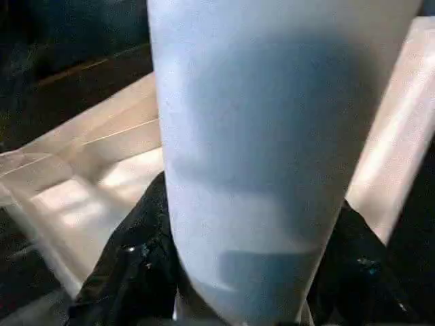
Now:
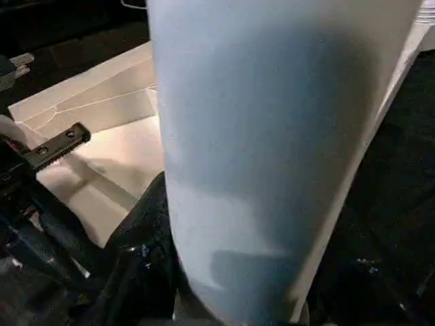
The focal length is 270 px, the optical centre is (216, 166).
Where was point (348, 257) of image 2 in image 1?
on the gripper
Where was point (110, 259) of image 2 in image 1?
on the gripper
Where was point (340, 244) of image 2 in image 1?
on the gripper
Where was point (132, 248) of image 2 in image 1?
on the gripper
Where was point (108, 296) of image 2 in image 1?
on the gripper
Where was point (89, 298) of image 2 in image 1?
on the gripper
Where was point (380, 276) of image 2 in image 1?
on the gripper
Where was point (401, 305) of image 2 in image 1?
on the gripper
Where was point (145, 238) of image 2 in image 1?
on the gripper
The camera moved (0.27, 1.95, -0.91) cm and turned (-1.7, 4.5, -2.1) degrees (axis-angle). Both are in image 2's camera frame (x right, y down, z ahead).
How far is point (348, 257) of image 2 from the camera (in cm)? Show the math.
Same point in image 1: it moves with the camera, so can't triangulate
Depth by eye ~ 6.6 cm
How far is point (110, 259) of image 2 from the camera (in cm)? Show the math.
Same point in image 1: it moves with the camera, so can't triangulate
Depth by eye ~ 6.1 cm
